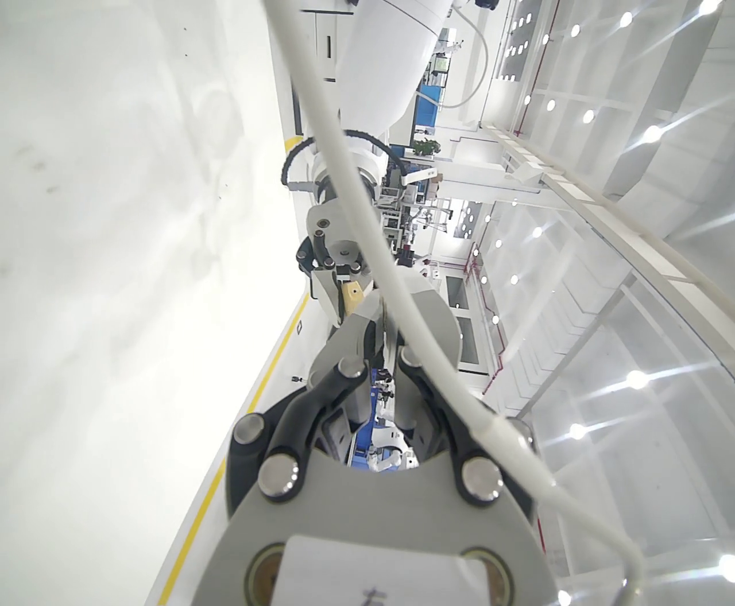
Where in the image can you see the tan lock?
(351, 298)

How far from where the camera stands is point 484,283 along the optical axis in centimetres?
655.9

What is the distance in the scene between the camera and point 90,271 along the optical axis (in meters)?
0.22

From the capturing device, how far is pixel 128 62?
0.22 metres

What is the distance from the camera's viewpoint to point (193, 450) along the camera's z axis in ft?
1.24

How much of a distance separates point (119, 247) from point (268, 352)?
1.274 feet

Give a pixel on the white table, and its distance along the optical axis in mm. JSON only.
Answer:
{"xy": [115, 229], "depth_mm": 235}

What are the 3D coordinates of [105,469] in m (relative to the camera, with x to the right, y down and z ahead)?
(-0.278, 0.177, 0.243)

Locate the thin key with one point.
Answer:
(385,333)

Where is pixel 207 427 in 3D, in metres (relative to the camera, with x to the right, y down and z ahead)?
(-0.268, 0.207, 0.404)

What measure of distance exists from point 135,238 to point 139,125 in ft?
0.36

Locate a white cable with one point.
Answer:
(339, 172)

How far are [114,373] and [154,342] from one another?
0.05m

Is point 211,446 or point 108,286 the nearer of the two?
point 108,286

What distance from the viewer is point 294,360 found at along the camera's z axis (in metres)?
2.81

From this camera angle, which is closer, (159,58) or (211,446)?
(159,58)

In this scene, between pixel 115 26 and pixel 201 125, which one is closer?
pixel 115 26

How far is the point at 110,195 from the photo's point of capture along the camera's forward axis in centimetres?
22.5

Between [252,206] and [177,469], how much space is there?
1.348 feet

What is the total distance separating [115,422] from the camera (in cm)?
25.3

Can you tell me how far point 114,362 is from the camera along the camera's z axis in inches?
9.78
